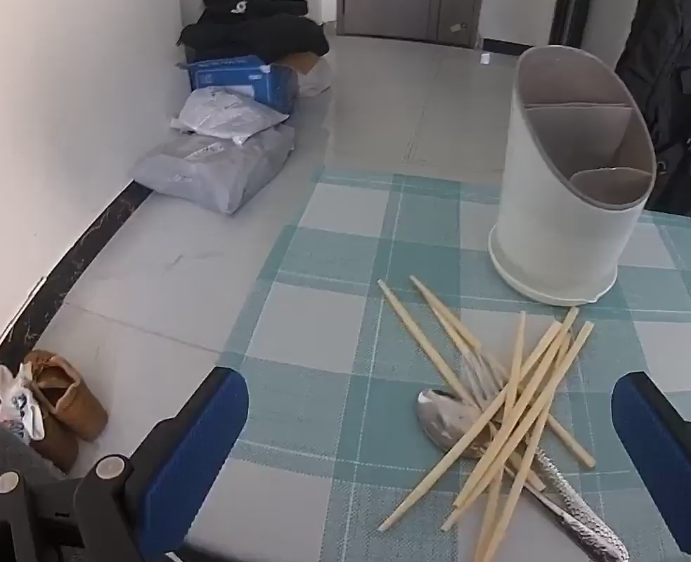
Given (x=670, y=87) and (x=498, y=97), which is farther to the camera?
(x=498, y=97)

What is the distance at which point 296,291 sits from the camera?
1.116 feet

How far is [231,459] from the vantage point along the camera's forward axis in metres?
0.24

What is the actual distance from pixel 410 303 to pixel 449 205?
0.14 m

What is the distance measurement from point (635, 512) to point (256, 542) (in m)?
0.22

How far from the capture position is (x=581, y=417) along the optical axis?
24.7cm

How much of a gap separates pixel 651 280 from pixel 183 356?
0.79 metres

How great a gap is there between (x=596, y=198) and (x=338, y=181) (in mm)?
269

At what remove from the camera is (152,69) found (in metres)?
1.07

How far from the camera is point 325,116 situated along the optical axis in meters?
1.53

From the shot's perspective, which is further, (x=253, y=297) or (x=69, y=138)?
(x=69, y=138)

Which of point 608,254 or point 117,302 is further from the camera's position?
point 117,302

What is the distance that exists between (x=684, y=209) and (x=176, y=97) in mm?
1364

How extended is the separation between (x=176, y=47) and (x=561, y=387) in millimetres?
1361

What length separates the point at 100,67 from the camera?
880 mm

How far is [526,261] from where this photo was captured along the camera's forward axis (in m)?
0.31

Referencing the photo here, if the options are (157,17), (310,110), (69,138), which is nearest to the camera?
(69,138)

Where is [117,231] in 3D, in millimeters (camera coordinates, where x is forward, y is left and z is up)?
(1092, 646, 125)

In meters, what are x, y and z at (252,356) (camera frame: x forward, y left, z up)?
(0.297, 0.066, -0.053)

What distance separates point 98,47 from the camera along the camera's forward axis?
0.85 metres

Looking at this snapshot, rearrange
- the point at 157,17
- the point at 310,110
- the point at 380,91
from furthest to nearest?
the point at 380,91, the point at 310,110, the point at 157,17

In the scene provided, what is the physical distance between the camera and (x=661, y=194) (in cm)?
49.6

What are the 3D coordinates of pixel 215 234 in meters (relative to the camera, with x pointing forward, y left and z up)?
(1.067, 0.334, 0.113)
